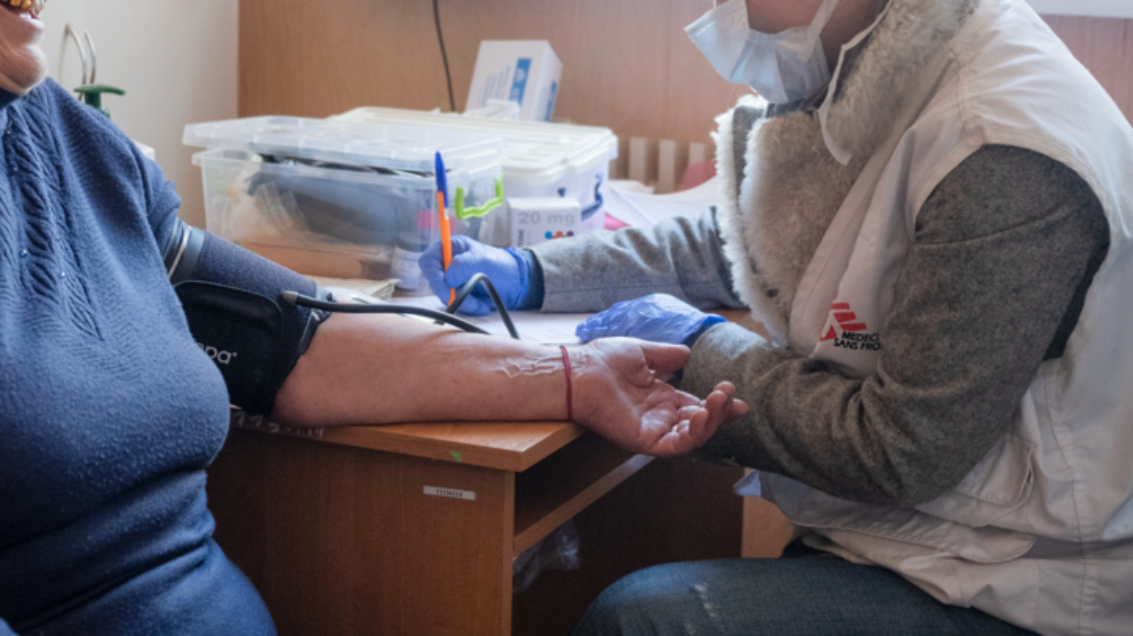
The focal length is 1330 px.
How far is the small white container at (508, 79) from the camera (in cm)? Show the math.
Edge pixels: (472, 78), (561, 78)
Actual size ~ 16.1 cm
Size in pixels = 561 - 472 = 89 px
Depth = focal length * actual size / size in pixels = 1330 * 16.1 / 89 = 240.6 cm
